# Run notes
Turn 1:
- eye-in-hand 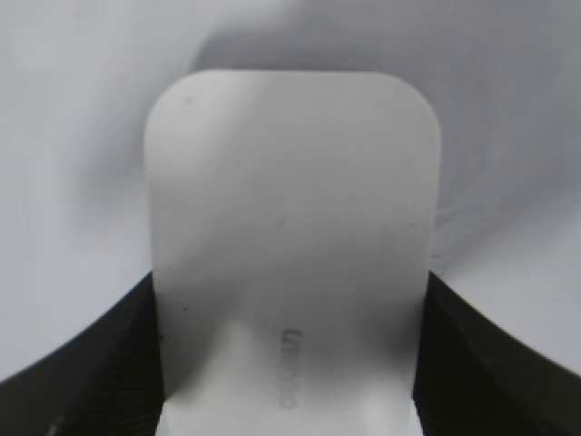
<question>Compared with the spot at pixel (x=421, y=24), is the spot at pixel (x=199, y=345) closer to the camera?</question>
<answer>yep</answer>
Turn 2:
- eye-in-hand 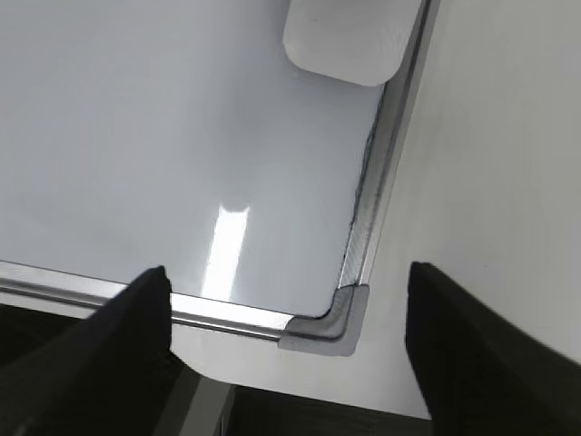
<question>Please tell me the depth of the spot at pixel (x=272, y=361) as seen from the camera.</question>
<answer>28.0 cm</answer>
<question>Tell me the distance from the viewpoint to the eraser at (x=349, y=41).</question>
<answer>23.5 cm</answer>
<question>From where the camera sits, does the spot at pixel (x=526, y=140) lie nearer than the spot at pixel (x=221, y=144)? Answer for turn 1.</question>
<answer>nope</answer>
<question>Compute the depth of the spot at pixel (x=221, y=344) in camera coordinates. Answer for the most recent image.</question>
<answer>27.6 cm</answer>
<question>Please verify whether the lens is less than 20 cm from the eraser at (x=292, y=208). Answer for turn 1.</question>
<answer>yep</answer>
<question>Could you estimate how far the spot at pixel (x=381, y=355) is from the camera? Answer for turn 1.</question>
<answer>10.0 cm</answer>
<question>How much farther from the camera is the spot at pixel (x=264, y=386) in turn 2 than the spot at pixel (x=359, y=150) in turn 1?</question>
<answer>19.4 cm</answer>
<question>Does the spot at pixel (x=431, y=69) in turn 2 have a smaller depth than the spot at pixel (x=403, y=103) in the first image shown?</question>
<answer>nope</answer>
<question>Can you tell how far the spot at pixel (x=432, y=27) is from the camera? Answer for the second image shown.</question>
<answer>25.9 cm</answer>
